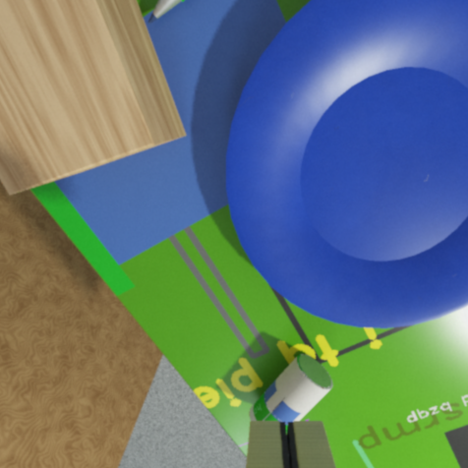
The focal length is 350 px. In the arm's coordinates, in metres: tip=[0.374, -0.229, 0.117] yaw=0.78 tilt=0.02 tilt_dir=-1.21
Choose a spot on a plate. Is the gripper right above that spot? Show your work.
Plate: pixel (386, 155)
Going straight down, the gripper lands at: (274, 305)
Gap right in the image ~ 0.050 m
Gap up in the image ~ 0.082 m
Image right, in the arm's axes = (cos(yaw), sin(yaw)) = (cos(0.78), sin(0.78)) = (0.711, 0.703)
Image up, in the arm's axes = (-sin(yaw), cos(yaw)) = (-0.703, 0.711)
Move = gap right * image right + gap up * image up = 0.050 * (0.711, 0.703) + 0.082 * (-0.703, 0.711) = (-0.022, 0.093) m
Target = tip + move = (0.374, -0.229) + (-0.022, 0.093) = (0.352, -0.136) m
Length of the move = sqrt((-0.022)**2 + 0.093**2) = 0.096 m
Lined up (within 0.02 m)? 0.096 >= 0.02, so no
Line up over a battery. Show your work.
Battery: pixel (293, 391)
Going straight down, the gripper lands at: (274, 305)
Gap right in the image ~ 0.010 m
Gap up in the image ~ -0.042 m
Image right, in the arm's axes = (cos(yaw), sin(yaw)) = (cos(0.78), sin(0.78)) = (0.711, 0.703)
Image up, in the arm's axes = (-sin(yaw), cos(yaw)) = (-0.703, 0.711)
Move = gap right * image right + gap up * image up = 0.010 * (0.711, 0.703) + (-0.042) * (-0.703, 0.711) = (0.037, -0.023) m
Target = tip + move = (0.374, -0.229) + (0.037, -0.023) = (0.411, -0.252) m
Length of the move = sqrt(0.037**2 + (-0.023)**2) = 0.044 m
Lined up before moving (within 0.02 m)? 0.044 >= 0.02, so no
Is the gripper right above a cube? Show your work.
Cube: pixel (67, 86)
Going straight down, the gripper lands at: (274, 305)
Gap right in the image ~ -0.067 m
Gap up in the image ~ 0.109 m
Image right, in the arm's axes = (cos(yaw), sin(yaw)) = (cos(0.78), sin(0.78)) = (0.711, 0.703)
Image up, in the arm's axes = (-sin(yaw), cos(yaw)) = (-0.703, 0.711)
Move = gap right * image right + gap up * image up = -0.067 * (0.711, 0.703) + 0.109 * (-0.703, 0.711) = (-0.124, 0.030) m
Target = tip + move = (0.374, -0.229) + (-0.124, 0.030) = (0.250, -0.199) m
Length of the move = sqrt((-0.124)**2 + 0.030**2) = 0.128 m
Lined up (within 0.02 m)? 0.128 >= 0.02, so no
